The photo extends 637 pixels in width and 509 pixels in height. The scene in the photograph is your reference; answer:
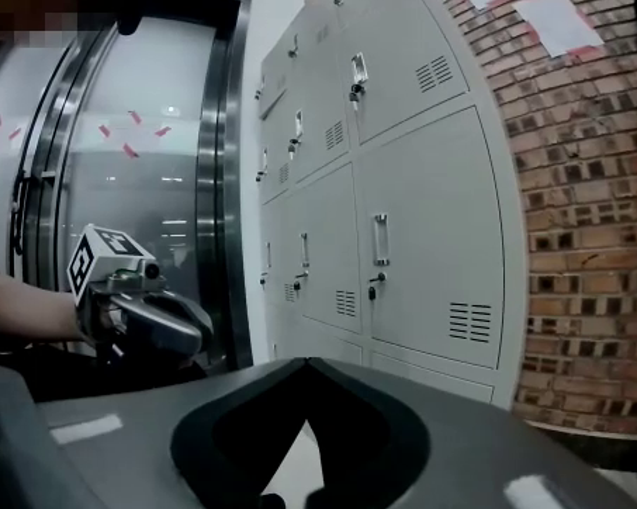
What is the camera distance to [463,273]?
0.983ft

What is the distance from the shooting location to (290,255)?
73.0 centimetres

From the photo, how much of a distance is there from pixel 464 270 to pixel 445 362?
0.16 m

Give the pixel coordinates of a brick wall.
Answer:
[592,187]

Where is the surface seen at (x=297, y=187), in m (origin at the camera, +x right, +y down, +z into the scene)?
(-0.069, -0.222, 0.687)

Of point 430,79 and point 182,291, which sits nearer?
point 430,79

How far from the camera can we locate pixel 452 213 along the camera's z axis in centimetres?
31.2

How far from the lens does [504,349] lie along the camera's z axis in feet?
0.79

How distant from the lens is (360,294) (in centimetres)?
47.8

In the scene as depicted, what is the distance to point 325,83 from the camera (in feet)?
1.81

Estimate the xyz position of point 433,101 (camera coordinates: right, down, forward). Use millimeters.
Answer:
(209, -277, 314)

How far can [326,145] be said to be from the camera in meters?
0.56

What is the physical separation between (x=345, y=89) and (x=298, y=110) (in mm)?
239

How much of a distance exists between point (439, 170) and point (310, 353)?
617 millimetres

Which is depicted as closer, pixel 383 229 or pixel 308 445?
pixel 383 229

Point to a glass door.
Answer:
[144, 162]

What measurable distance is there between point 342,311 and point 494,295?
13.59 inches

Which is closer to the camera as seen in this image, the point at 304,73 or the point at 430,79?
the point at 430,79

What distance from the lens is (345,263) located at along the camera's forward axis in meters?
0.52
